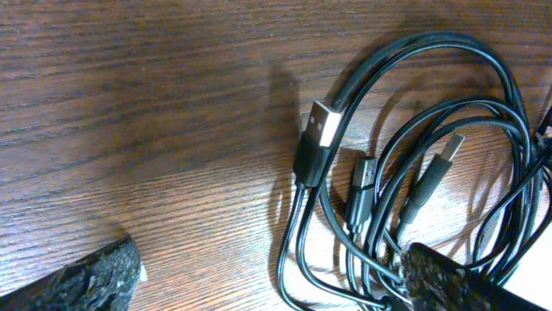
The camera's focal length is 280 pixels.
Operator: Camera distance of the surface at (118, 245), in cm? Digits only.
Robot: 8.3
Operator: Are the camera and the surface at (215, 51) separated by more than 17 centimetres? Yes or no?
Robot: No
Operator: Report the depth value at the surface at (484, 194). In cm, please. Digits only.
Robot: 17.1
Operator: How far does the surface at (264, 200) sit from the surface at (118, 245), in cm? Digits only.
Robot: 5.2
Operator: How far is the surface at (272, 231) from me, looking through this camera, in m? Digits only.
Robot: 0.118
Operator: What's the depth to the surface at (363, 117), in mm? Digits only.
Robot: 121
